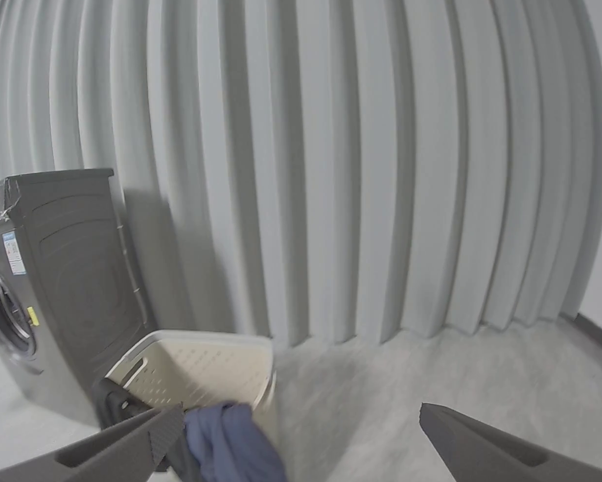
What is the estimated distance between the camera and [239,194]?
3.020 feet

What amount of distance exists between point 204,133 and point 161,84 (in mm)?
251

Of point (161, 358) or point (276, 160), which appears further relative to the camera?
point (276, 160)

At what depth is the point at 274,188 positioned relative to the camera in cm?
90.2

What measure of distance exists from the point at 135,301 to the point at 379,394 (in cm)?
96.7

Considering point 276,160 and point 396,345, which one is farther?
point 396,345

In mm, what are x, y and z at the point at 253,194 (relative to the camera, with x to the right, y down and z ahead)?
(-179, -180, 969)

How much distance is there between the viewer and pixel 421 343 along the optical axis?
3.397 feet

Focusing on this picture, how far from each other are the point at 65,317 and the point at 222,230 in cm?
62.2

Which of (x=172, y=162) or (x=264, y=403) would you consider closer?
(x=264, y=403)

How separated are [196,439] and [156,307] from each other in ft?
2.76

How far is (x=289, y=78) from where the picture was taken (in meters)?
0.84

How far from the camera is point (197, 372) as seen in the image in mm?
638

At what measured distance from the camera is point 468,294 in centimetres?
101.2

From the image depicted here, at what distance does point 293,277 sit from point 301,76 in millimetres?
764

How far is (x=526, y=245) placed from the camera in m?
0.91

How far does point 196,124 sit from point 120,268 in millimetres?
610

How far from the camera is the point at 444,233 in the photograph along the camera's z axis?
92.4 cm

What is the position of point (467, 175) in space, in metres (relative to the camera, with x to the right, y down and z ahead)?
(0.671, -0.285, 0.931)

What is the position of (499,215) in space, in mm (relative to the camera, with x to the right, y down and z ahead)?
(797, -125, 879)

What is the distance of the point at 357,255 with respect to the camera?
1.01 m

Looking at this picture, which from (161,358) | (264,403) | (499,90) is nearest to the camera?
(264,403)

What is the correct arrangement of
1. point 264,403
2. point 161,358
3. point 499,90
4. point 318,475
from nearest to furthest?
point 264,403
point 318,475
point 161,358
point 499,90
